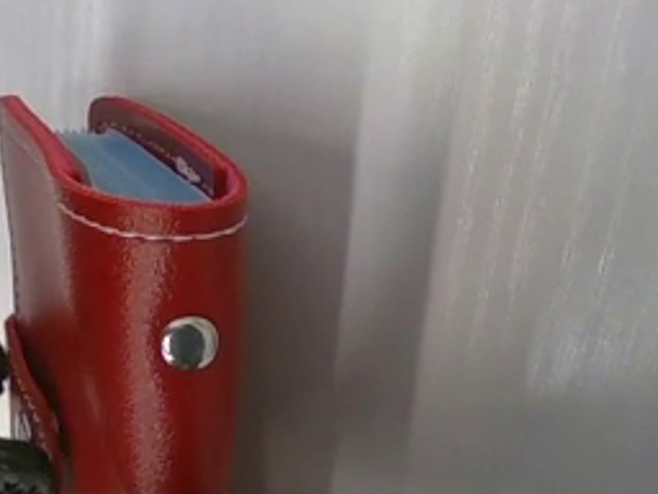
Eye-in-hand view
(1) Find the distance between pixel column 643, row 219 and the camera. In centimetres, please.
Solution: 11.3 cm
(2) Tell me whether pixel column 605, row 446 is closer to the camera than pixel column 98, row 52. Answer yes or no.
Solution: yes
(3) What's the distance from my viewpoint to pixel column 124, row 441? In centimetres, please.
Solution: 12.5 cm
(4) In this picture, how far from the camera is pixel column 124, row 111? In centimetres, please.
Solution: 15.7 cm
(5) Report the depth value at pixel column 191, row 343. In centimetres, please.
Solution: 12.1 cm
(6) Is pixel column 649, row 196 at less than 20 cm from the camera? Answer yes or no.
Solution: yes
